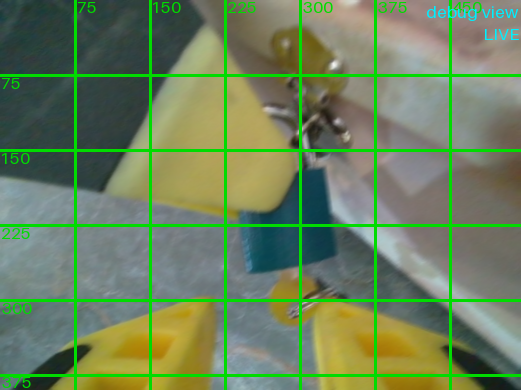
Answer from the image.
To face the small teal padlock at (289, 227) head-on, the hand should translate 0.6 cm right and 2.8 cm up.
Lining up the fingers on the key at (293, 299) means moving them 0.8 cm right and 0.5 cm up.
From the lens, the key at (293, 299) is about 9.1 cm away.
